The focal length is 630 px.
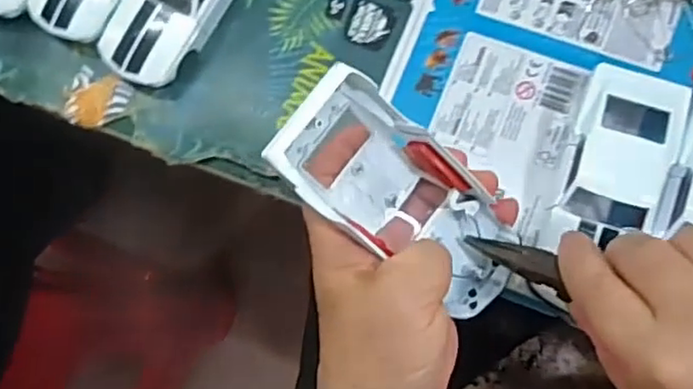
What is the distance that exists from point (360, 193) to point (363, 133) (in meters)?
0.028

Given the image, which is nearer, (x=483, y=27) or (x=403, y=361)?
(x=403, y=361)

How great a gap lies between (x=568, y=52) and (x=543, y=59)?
0.052 ft

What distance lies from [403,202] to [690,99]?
0.165 meters

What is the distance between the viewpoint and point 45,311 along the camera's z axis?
2.259 feet

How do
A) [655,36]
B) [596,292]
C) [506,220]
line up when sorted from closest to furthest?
1. [596,292]
2. [506,220]
3. [655,36]

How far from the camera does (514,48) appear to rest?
0.369 m

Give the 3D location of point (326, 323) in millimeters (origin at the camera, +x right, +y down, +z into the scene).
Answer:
(-9, 55, 270)

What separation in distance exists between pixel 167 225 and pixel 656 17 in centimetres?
92.9

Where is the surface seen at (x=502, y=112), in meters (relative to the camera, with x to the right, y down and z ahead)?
(0.090, -0.047, 0.364)

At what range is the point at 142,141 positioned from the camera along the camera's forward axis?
37.7cm

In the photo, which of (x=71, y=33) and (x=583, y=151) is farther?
(x=71, y=33)

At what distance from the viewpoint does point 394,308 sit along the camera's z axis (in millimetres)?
254

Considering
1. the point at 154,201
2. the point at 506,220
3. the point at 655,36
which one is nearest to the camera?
the point at 506,220

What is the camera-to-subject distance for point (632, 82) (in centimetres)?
33.4

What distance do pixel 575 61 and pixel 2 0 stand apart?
0.345m

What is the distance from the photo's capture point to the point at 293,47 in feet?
1.254

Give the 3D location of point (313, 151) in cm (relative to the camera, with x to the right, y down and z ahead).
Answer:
(-1.4, -1.8, 26.9)

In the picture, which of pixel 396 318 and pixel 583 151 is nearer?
pixel 396 318

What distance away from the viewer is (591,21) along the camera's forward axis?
36.7 centimetres

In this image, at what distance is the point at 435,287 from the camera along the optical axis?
257 millimetres

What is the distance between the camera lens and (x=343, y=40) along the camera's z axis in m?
0.381

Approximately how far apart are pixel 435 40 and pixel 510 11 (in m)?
0.047
